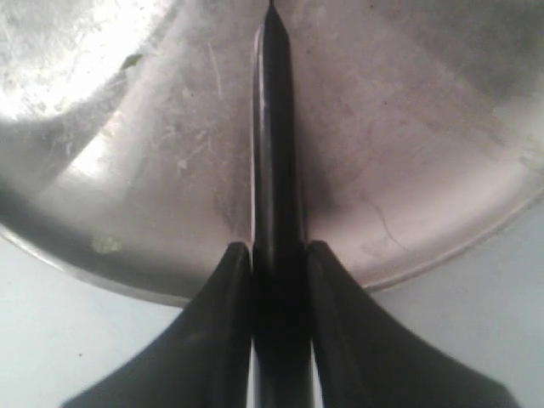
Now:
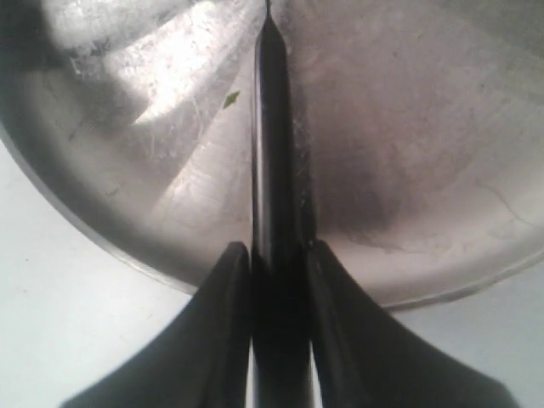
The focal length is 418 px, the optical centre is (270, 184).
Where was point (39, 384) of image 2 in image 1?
out of view
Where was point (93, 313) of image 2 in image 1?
out of view
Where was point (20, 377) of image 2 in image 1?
out of view
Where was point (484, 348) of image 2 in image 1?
hidden
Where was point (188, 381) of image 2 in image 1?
on the gripper
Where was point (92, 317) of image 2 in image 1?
out of view
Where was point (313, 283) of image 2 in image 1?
on the gripper
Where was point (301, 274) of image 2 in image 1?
on the gripper
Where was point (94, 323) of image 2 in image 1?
out of view
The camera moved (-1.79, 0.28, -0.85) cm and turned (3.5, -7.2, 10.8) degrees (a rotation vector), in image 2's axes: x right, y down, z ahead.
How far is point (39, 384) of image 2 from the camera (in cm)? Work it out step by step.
Same point in image 1: out of view, so can't triangulate
Estimated depth ≈ 18.0 cm
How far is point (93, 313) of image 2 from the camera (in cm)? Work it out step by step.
Same point in image 1: out of view, so can't triangulate
Estimated depth ≈ 17.7 cm
